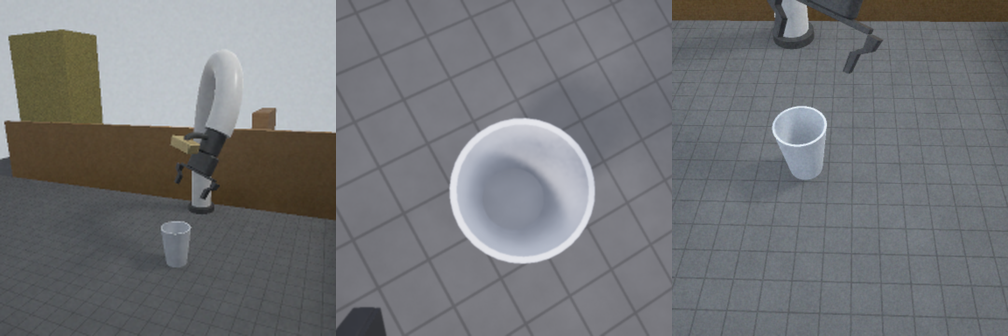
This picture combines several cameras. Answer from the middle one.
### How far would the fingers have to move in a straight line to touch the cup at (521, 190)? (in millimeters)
181 mm, roughly.

